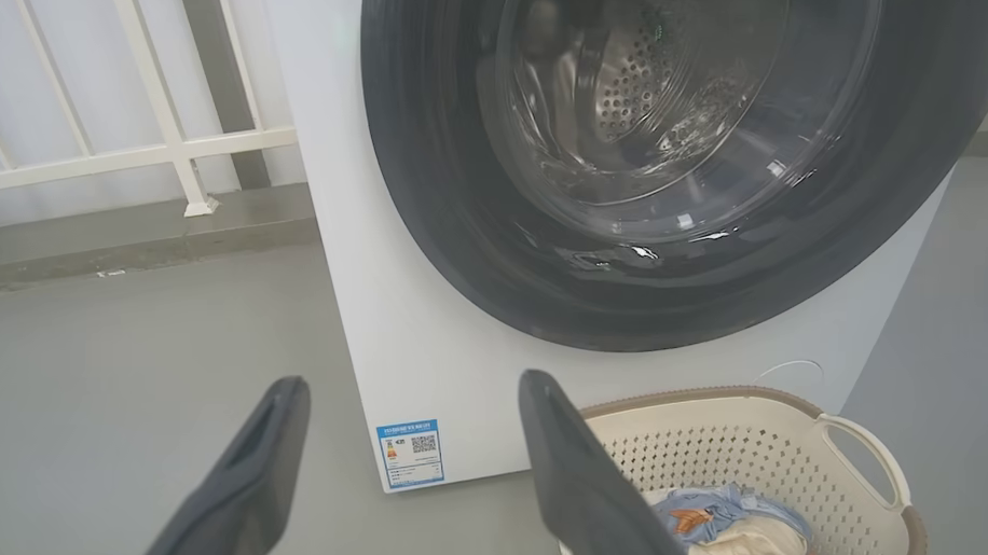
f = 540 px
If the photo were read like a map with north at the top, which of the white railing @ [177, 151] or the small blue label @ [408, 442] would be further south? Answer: The small blue label
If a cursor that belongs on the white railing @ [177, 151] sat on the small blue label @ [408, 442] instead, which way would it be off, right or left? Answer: Right
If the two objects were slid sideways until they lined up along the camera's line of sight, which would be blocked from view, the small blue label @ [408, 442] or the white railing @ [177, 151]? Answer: The white railing
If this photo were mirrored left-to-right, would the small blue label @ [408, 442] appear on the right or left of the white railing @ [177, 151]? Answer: Left
